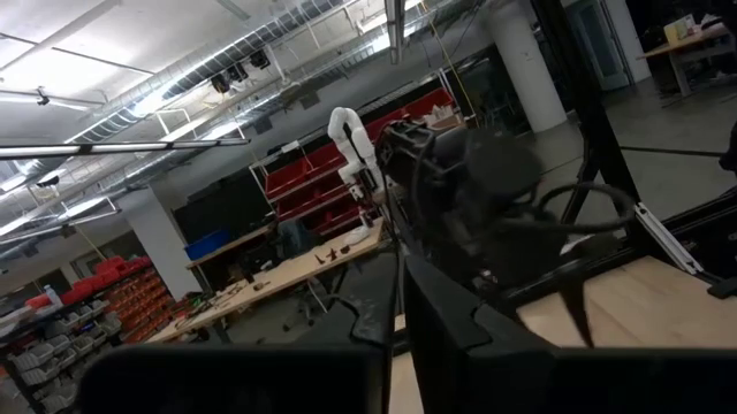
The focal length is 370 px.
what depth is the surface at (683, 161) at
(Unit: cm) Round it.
roughly 308 centimeters
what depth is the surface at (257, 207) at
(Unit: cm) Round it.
roughly 504 centimeters
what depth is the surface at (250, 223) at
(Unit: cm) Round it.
roughly 505 centimeters
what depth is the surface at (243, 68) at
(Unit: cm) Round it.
roughly 446 centimeters
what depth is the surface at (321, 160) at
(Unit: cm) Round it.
roughly 480 centimeters
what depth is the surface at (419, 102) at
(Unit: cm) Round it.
roughly 357 centimeters
